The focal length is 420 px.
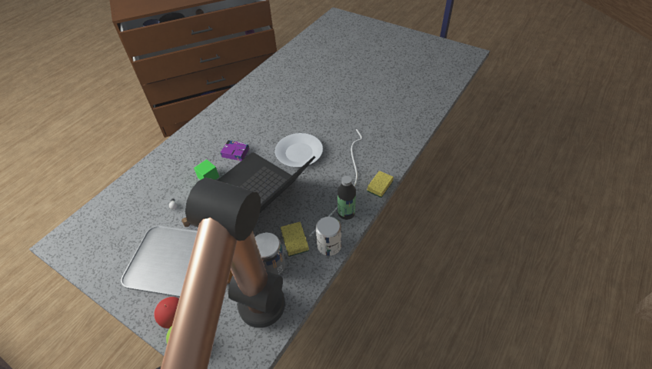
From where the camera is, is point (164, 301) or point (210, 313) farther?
point (164, 301)

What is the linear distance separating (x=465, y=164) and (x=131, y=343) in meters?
1.866

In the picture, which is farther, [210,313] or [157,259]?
[157,259]

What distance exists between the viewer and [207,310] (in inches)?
28.61

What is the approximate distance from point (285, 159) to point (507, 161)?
55.59 inches

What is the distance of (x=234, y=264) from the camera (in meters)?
0.922

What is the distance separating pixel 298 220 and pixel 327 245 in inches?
7.12

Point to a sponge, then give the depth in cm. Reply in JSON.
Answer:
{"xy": [294, 239], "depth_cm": 129.2}

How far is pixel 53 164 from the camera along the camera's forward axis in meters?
2.445

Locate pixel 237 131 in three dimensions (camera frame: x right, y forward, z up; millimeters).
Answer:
(-354, 1664, 210)

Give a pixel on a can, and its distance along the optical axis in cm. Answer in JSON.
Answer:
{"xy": [328, 236], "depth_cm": 119.8}

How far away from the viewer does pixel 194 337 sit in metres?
0.707

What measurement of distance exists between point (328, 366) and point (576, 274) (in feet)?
3.873

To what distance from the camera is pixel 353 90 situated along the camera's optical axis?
1.812 meters

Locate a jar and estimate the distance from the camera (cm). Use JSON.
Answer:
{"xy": [271, 252], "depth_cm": 115.4}

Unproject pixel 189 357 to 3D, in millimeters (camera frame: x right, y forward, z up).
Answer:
(-228, 697, -288)

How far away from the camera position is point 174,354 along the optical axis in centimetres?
69.6

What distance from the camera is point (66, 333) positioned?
1782 millimetres

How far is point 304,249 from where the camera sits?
50.27 inches

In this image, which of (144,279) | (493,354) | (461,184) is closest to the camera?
(144,279)
